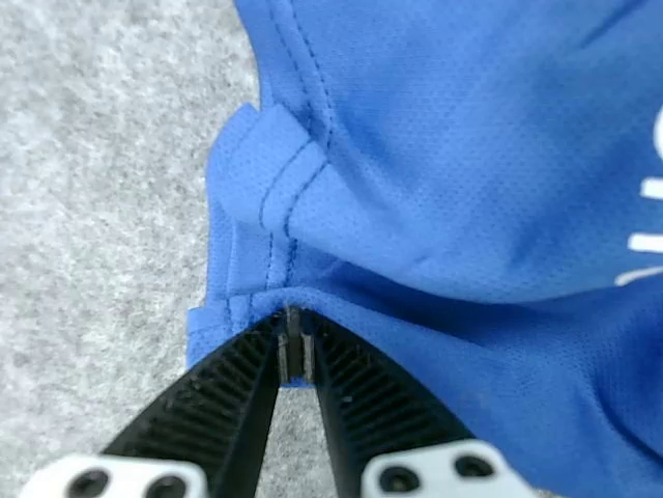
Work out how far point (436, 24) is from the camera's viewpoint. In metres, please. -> 0.11 metres.
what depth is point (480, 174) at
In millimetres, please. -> 110 millimetres, roughly.
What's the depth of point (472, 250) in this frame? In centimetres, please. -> I'd estimate 11 centimetres.
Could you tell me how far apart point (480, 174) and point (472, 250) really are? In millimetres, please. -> My estimate is 18 millimetres.
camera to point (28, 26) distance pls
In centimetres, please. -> Depth: 12 centimetres.
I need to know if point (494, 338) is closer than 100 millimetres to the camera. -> No
